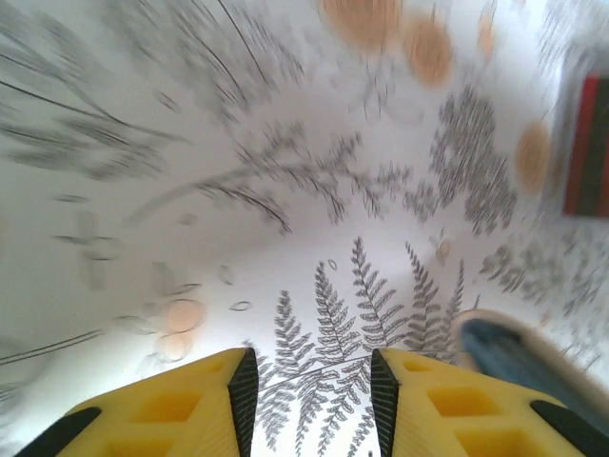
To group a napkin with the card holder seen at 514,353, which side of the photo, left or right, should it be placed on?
Right.
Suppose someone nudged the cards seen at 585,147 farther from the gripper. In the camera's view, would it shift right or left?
Right.
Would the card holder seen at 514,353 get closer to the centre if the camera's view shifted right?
Yes.
